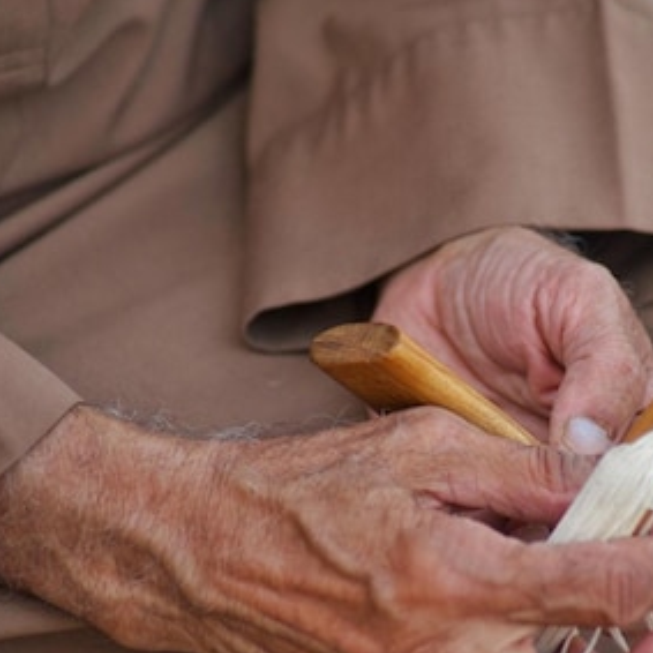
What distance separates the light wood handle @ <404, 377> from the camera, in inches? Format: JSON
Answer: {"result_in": 25}
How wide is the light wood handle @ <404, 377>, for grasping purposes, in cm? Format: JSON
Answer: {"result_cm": 2}
